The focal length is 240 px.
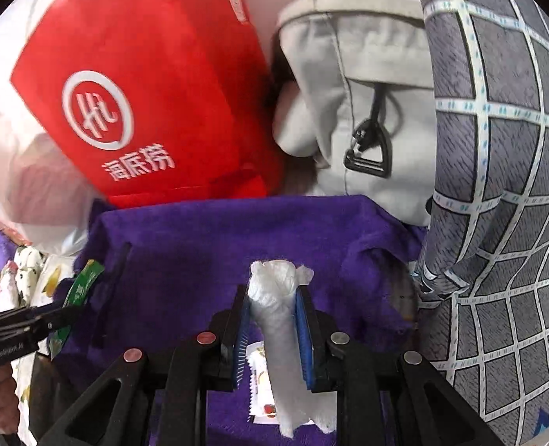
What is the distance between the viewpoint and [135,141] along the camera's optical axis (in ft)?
0.558

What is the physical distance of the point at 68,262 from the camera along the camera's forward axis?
29.1cm

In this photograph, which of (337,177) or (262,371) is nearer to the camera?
(262,371)

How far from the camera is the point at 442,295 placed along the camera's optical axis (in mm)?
112

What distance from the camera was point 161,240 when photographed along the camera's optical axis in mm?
241

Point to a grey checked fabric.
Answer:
(503, 239)

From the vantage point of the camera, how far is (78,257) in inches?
9.14

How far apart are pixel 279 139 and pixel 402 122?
0.321 feet

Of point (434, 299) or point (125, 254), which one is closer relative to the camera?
point (434, 299)

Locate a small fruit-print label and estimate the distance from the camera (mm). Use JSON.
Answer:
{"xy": [262, 380], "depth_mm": 139}

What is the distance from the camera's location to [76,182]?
0.251m

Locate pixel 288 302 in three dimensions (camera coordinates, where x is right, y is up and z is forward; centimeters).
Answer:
(0.7, -4.0, 11.8)

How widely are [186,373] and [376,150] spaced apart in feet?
0.519

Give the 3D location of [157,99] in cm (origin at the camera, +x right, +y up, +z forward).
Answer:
(-8.1, 8.7, 13.8)

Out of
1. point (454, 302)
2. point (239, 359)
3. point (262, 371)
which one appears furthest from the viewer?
point (262, 371)

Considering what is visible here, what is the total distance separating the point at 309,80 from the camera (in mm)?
138

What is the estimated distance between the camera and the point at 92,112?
144 mm

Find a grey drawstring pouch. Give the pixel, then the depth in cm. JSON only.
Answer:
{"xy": [366, 121], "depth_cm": 14.0}

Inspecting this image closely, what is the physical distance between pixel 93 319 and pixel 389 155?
13.20 inches

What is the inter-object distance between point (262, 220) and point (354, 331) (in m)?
0.115
